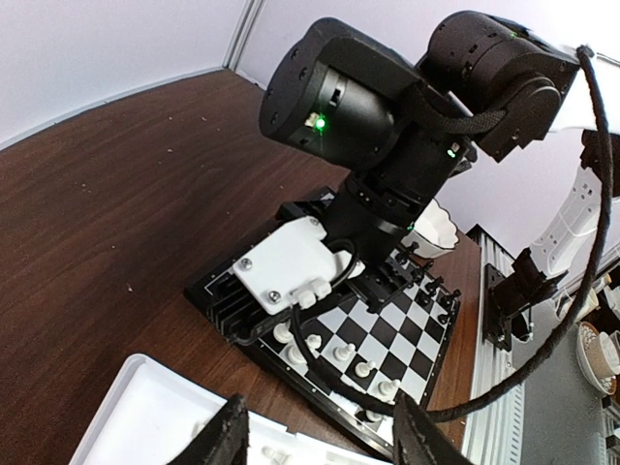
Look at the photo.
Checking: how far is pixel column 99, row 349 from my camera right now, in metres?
About 0.230 m
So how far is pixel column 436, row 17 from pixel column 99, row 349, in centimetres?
About 71.8 cm
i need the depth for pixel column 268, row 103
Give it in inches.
About 6.3 in
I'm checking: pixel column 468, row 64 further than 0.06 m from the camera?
Yes
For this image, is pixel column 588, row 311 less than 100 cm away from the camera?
Yes
